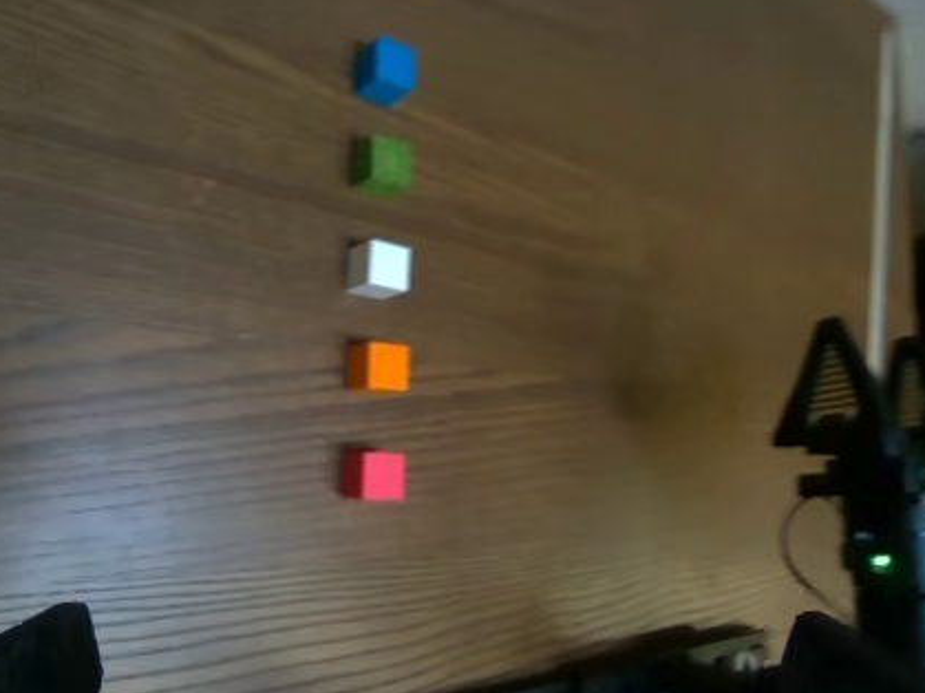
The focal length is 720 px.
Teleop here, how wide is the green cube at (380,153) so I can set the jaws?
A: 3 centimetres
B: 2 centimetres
A
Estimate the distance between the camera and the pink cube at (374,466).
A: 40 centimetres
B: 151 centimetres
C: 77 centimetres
A
